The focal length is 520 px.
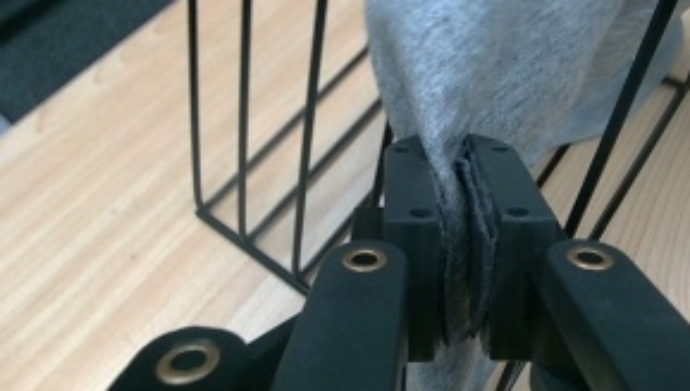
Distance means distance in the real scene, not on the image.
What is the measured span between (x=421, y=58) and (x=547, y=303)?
60 mm

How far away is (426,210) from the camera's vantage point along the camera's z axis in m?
0.086

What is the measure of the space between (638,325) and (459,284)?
0.041 metres

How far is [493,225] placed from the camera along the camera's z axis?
0.085 meters

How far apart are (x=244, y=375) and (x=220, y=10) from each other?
1.042ft

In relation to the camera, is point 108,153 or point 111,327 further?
point 108,153

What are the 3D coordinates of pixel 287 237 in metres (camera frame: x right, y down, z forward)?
(-0.025, 0.019, 0.241)

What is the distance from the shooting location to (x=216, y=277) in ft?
0.780

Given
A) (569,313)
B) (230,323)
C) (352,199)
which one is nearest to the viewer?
(569,313)

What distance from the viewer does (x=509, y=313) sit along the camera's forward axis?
3.29 inches

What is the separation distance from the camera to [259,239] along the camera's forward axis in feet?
0.799

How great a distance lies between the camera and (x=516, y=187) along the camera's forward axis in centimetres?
9.0

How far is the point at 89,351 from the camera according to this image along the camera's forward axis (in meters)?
0.231

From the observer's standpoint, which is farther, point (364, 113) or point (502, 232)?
point (364, 113)

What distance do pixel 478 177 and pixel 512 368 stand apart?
12.1 centimetres

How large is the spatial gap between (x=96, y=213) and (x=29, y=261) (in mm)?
35

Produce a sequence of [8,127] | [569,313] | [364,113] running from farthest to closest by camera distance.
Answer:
[8,127] → [364,113] → [569,313]

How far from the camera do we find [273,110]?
285mm

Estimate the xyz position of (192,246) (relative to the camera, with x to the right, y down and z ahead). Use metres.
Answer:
(-0.069, 0.024, 0.249)

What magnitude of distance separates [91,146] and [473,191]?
0.256m

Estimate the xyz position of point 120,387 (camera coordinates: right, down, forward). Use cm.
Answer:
(-2.4, 2.1, 5.9)

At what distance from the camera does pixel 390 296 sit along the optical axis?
2.65 inches

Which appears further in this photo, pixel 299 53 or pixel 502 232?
pixel 299 53
